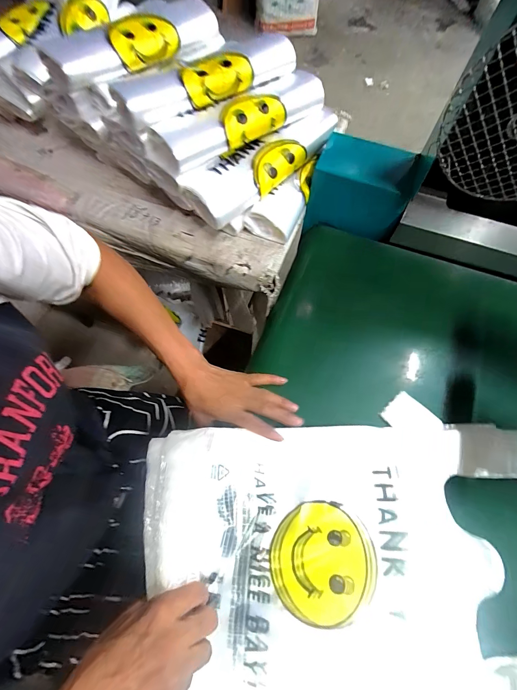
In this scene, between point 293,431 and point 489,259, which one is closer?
point 293,431

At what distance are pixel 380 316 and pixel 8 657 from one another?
2.234 ft

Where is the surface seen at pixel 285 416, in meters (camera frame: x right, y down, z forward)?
(0.038, 0.099, 0.416)

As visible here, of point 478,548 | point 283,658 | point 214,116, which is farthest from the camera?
point 214,116

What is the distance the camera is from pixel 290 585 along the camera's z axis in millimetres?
339

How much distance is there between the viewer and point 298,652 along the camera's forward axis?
31.4 cm

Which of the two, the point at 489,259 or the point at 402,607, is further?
the point at 489,259

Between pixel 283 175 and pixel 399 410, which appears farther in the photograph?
pixel 283 175

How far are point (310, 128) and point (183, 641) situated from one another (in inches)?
28.84

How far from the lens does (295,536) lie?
0.356m

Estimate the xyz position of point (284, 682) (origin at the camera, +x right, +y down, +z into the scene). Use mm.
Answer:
(26, 339, 305)

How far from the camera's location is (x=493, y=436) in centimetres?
40.9

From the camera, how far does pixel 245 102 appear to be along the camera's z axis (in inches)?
18.94

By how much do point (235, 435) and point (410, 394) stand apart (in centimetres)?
27.1

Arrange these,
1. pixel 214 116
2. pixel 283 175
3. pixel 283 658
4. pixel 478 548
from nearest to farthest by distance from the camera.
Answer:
pixel 283 658, pixel 478 548, pixel 214 116, pixel 283 175

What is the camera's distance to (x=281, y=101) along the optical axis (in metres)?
0.528

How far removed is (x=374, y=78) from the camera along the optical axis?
214.9 cm

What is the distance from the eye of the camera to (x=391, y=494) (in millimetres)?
367

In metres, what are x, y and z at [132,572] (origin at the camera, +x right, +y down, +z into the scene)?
(-0.184, 0.332, 0.442)

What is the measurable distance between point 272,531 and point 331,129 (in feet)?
2.195

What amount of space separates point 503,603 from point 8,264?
62.6cm

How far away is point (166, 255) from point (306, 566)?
522 millimetres

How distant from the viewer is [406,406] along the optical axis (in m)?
0.437
